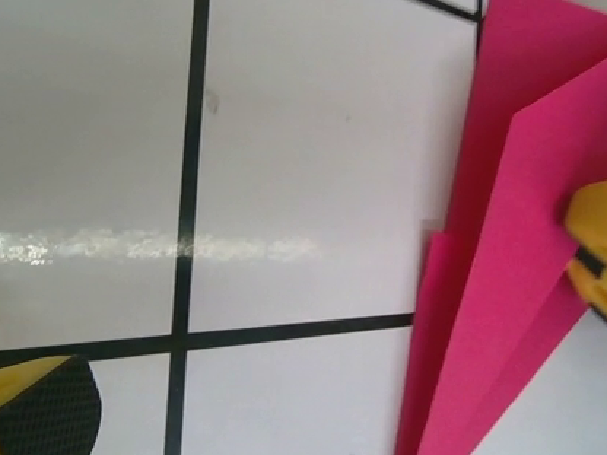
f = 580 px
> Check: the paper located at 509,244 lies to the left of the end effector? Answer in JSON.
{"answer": false}
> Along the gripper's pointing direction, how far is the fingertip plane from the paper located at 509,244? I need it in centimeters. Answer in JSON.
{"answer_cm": 8.0}
